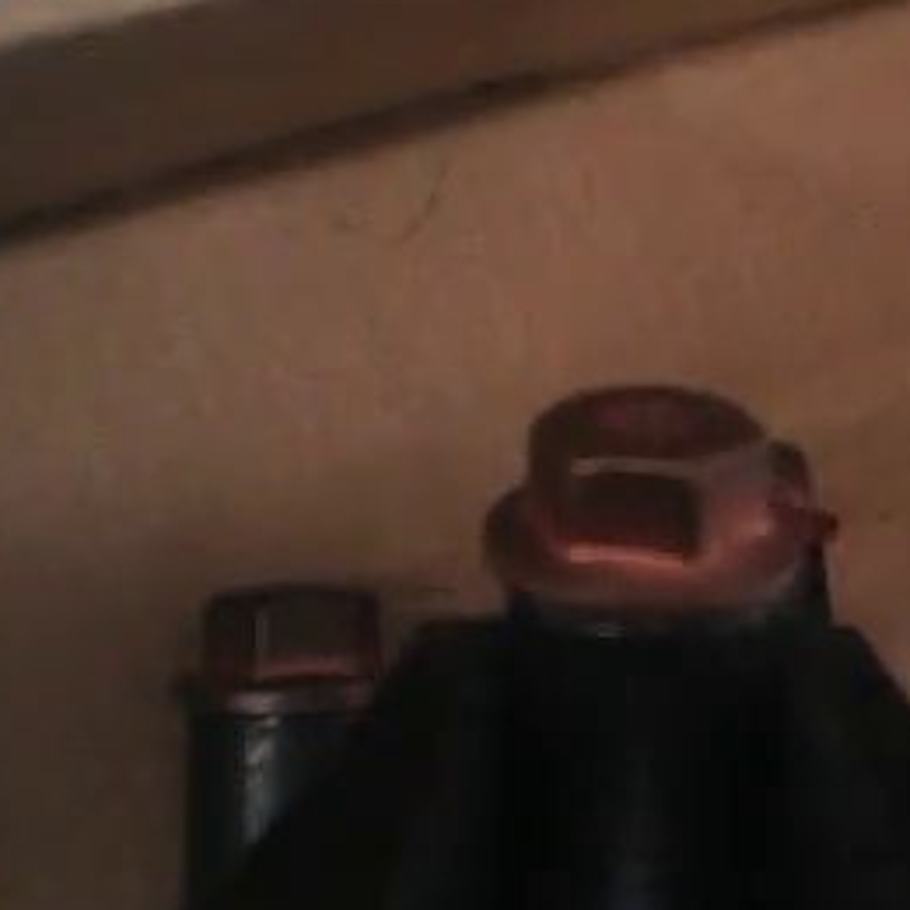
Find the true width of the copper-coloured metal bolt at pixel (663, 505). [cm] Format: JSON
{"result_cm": 1.9}
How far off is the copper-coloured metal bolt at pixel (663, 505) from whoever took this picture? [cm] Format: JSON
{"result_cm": 10.0}
